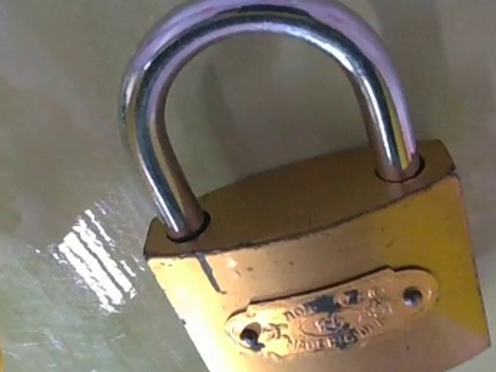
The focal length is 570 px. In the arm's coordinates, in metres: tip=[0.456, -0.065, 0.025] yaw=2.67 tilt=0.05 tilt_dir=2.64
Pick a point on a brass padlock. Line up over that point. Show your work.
Brass padlock: at (317, 276)
Spot straight below the gripper: (264, 308)
Gap right in the picture ≈ 0.007 m
Gap up in the picture ≈ 0.015 m
Picture right, in the arm's axes = (cos(yaw), sin(yaw)) = (cos(2.67), sin(2.67)) = (-0.891, 0.454)
Picture up, in the arm's axes = (-sin(yaw), cos(yaw)) = (-0.454, -0.891)
Move = gap right × picture right + gap up × picture up = 0.007 × (-0.891, 0.454) + 0.015 × (-0.454, -0.891) = (-0.013, -0.010) m
Target = tip + move = (0.456, -0.065) + (-0.013, -0.010) = (0.443, -0.075) m
Length of the move = √((-0.013)² + (-0.010)²) = 0.016 m
Already lined up (within 0.02 m)? 0.016 < 0.02, so yes
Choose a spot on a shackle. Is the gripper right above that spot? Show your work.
Shackle: at (304, 15)
Spot straight below the gripper: (264, 308)
Gap right in the picture ≈ 0.005 m
Gap up in the picture ≈ 0.052 m
Picture right, in the arm's axes = (cos(yaw), sin(yaw)) = (cos(2.67), sin(2.67)) = (-0.891, 0.454)
Picture up, in the arm's axes = (-sin(yaw), cos(yaw)) = (-0.454, -0.891)
Move = gap right × picture right + gap up × picture up = 0.005 × (-0.891, 0.454) + 0.052 × (-0.454, -0.891) = (-0.028, -0.044) m
Target = tip + move = (0.456, -0.065) + (-0.028, -0.044) = (0.428, -0.109) m
Length of the move = √((-0.028)² + (-0.044)²) = 0.052 m
Lined up (within 0.02 m)? 0.052 ≥ 0.02, so no
